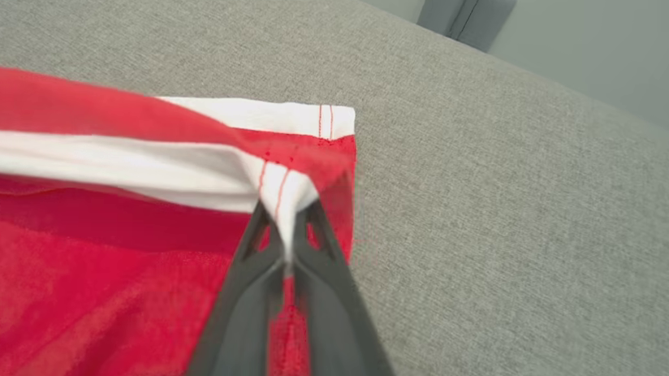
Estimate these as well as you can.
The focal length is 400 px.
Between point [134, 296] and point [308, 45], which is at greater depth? Point [308, 45].
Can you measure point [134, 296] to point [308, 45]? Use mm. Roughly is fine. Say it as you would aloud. One hundred fifty-five millimetres.
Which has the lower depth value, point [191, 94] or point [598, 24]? Point [191, 94].
